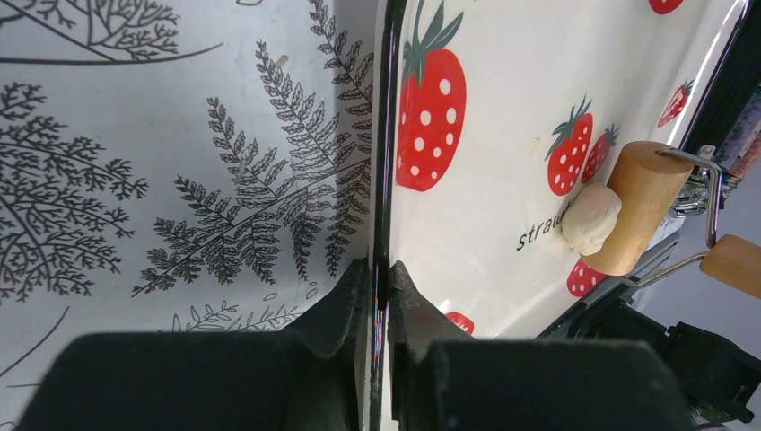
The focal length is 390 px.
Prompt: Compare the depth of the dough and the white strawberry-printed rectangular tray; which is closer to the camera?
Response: The white strawberry-printed rectangular tray.

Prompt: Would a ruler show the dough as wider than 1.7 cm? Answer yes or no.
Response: Yes.

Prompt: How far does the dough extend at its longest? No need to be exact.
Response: Around 5 cm.

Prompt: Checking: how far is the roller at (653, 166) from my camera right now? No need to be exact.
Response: Around 23 cm.

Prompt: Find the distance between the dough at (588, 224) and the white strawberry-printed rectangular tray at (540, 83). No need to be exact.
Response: Around 12 cm.

